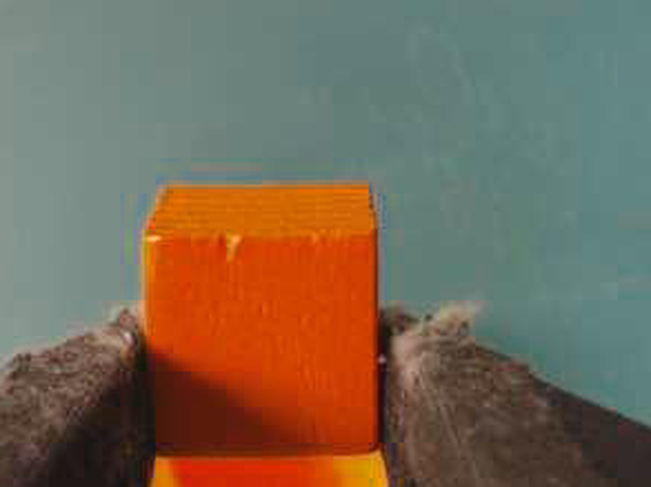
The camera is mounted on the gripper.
How far should the jaws open to grab the block at (261, 274)?
Answer: Approx. 24 millimetres
How far is the block at (261, 274) from me, looking through this camera?
Answer: Approx. 148 millimetres
